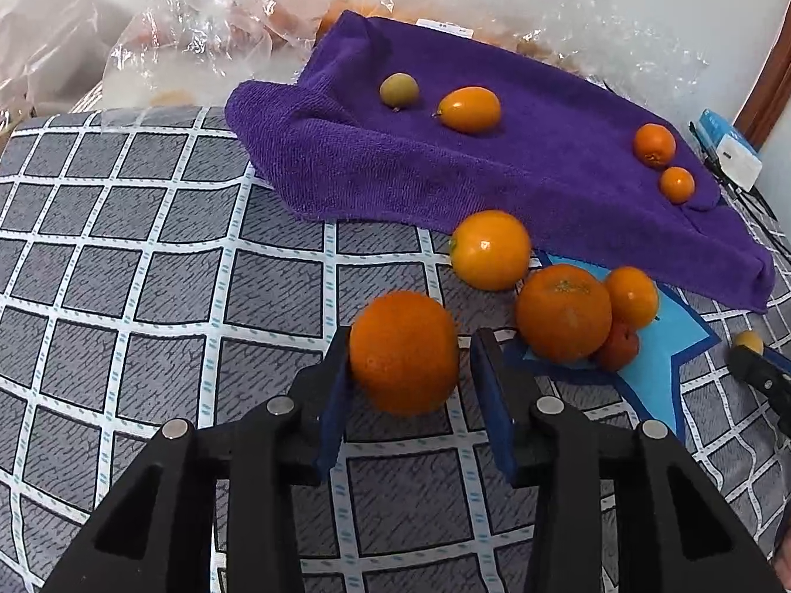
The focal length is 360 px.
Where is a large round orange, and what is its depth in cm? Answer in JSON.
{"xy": [402, 340], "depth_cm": 9.8}
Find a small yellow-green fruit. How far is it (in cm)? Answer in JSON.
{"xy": [398, 91], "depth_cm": 21.8}
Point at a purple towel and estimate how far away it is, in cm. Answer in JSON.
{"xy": [337, 154], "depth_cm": 13.8}
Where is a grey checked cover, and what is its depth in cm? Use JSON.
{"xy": [132, 282], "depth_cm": 11.5}
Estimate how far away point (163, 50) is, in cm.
18.7
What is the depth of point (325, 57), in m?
0.198
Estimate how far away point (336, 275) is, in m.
0.143
